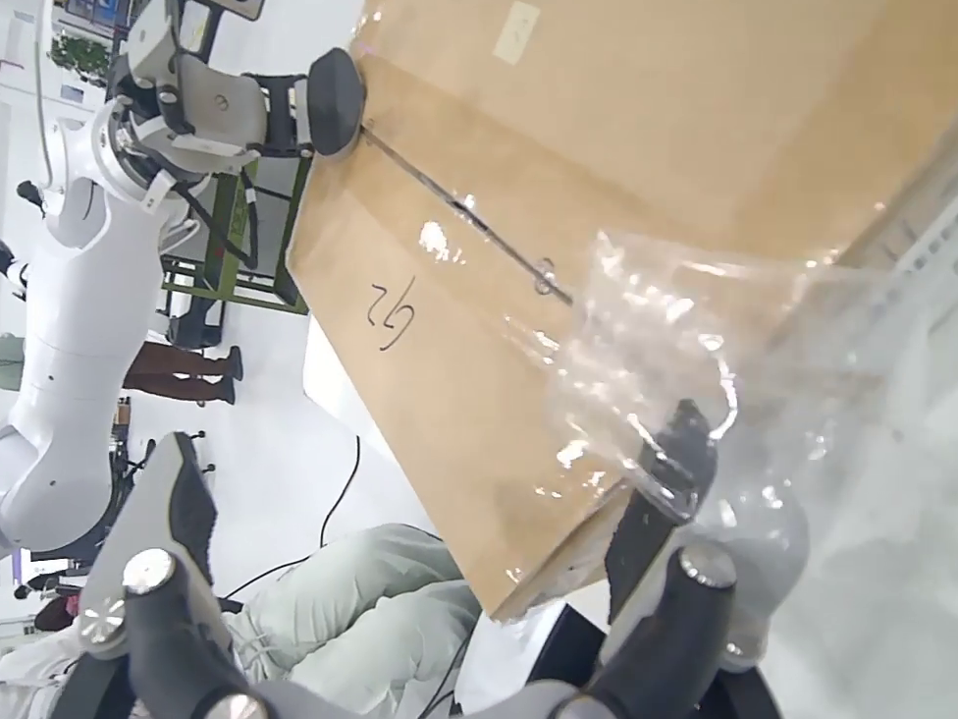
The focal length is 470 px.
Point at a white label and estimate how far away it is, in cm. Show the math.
Position in the image: (518, 27)
Endpoints: (504, 61), (528, 4)
Span in pixels = sqrt((528 - 504)**2 + (61 - 4)**2) = 62 px
True span ~ 2.2 cm
Depth = focal length * true span / span in pixels = 470 * 2.2 / 62 = 16.7 cm
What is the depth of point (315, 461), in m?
2.116
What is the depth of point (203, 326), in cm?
315.5
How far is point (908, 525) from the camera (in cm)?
19.8
